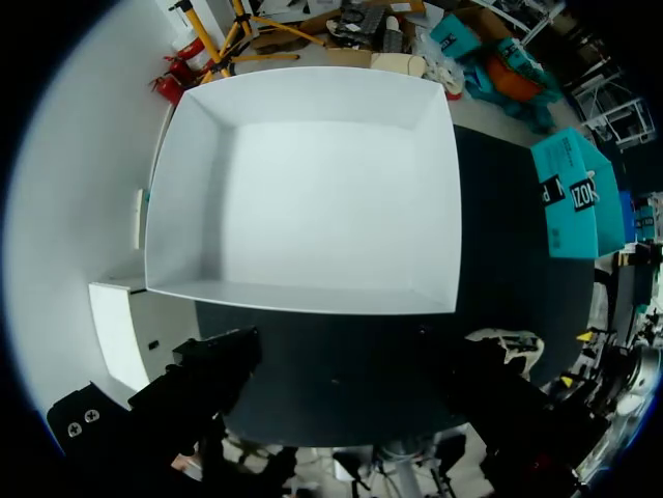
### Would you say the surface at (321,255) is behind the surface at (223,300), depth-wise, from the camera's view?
Yes.

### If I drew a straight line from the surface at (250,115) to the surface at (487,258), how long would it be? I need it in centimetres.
Around 51.2cm.

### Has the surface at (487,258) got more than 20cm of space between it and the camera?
Yes.

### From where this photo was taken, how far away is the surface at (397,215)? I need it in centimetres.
Around 34.5cm.

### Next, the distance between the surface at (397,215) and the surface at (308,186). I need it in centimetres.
Around 15.3cm.

